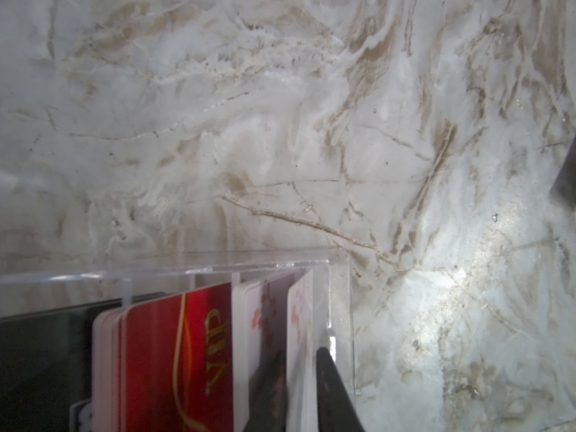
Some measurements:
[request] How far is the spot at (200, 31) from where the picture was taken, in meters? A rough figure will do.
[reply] 0.15 meters
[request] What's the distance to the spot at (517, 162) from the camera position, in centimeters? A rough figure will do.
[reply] 13 centimeters
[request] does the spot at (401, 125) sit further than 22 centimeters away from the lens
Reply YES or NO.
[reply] NO
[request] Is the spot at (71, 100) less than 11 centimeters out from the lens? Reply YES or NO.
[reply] NO
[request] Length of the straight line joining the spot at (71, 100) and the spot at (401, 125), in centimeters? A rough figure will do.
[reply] 19 centimeters
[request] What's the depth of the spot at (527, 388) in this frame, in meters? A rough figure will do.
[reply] 0.12 meters
